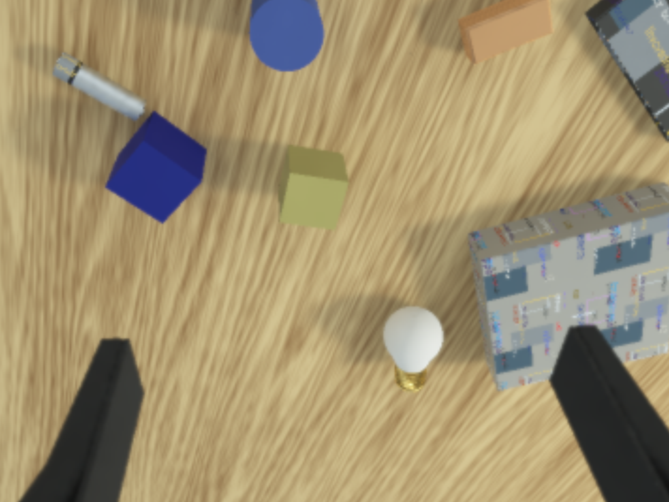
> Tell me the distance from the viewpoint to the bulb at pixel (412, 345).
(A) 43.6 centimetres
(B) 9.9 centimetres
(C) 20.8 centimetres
(A) 43.6 centimetres
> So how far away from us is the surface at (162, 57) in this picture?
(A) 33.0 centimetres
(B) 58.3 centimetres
(A) 33.0 centimetres
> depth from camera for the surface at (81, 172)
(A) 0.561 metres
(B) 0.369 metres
(B) 0.369 metres
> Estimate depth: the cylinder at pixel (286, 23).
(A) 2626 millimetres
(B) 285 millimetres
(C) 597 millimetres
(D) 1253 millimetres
(B) 285 millimetres
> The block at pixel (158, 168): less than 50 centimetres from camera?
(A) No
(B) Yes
(B) Yes
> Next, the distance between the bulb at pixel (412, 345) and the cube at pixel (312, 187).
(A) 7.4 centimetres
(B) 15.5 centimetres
(B) 15.5 centimetres
